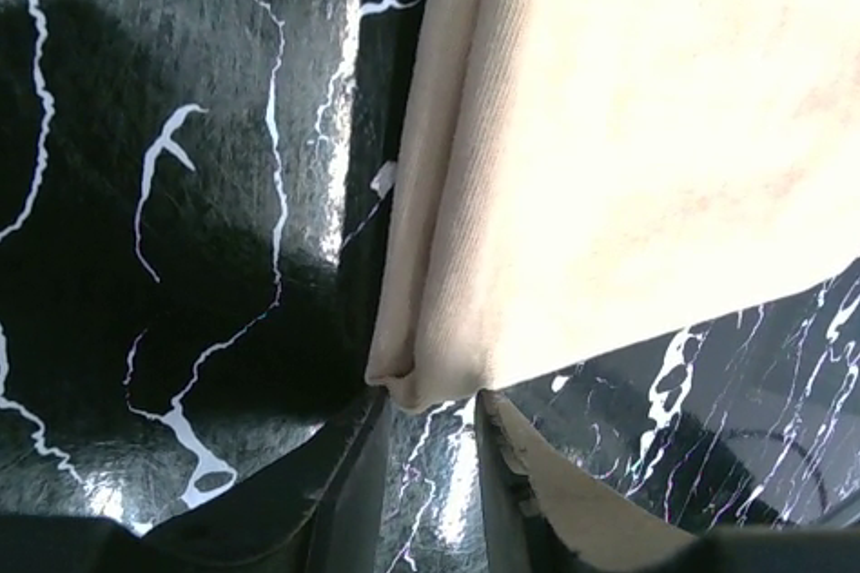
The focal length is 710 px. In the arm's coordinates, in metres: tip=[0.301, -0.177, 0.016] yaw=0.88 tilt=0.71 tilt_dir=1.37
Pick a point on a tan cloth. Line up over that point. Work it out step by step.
Tan cloth: pixel (688, 84)
Going straight down, the gripper lands at: (425, 410)
Gap right in the image ≈ 0.066 m
Gap up in the image ≈ 0.060 m
Image right, in the arm's axes = (cos(yaw), sin(yaw)) = (cos(0.88), sin(0.88)) = (0.637, 0.771)
Image up, in the arm's axes = (-sin(yaw), cos(yaw)) = (-0.771, 0.637)
Move = gap right * image right + gap up * image up = 0.066 * (0.637, 0.771) + 0.060 * (-0.771, 0.637) = (-0.004, 0.089) m
Goal = tip + move = (0.301, -0.177) + (-0.004, 0.089) = (0.297, -0.088) m
Distance to move = sqrt((-0.004)^2 + 0.089^2) = 0.089 m
Lined up before moving (within 0.02 m)? 0.089 >= 0.02, so no
